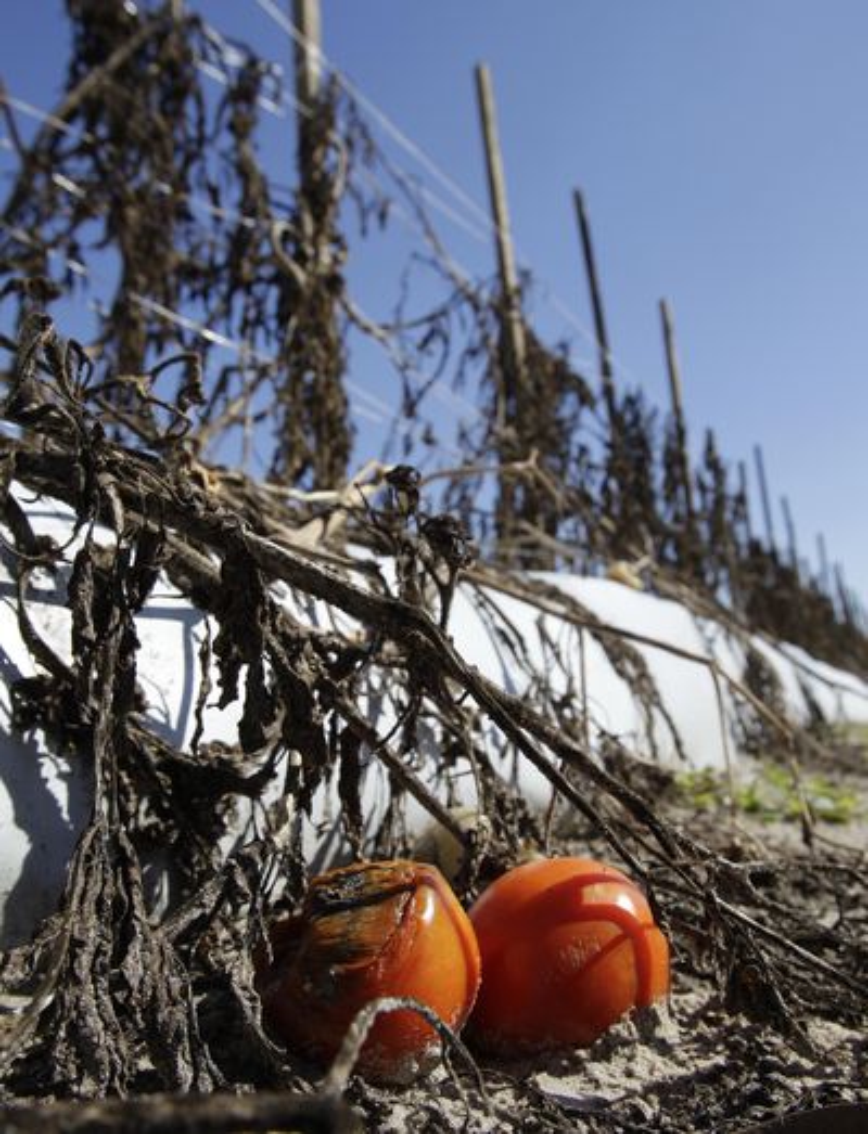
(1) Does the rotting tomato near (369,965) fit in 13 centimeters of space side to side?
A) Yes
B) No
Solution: A
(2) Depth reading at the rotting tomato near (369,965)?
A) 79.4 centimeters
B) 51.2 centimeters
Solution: B
